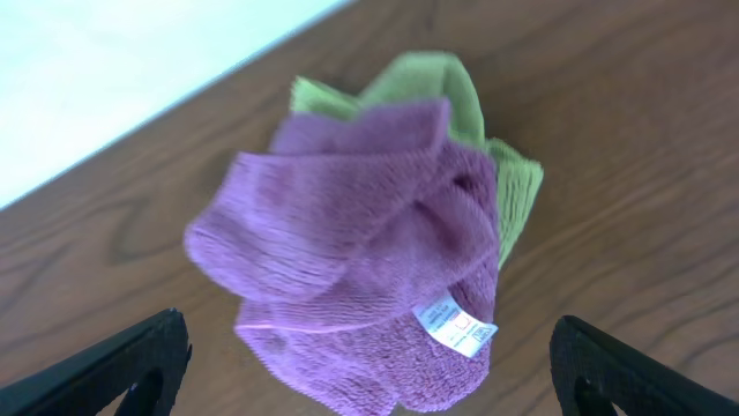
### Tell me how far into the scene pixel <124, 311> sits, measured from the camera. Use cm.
26.3 centimetres

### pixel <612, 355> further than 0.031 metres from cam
Yes

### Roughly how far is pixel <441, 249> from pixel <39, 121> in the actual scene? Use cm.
31.6 centimetres

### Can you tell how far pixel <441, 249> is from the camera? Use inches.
6.8 inches

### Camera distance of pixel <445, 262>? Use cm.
17.3 centimetres

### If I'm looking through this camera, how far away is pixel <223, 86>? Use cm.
29.8 centimetres

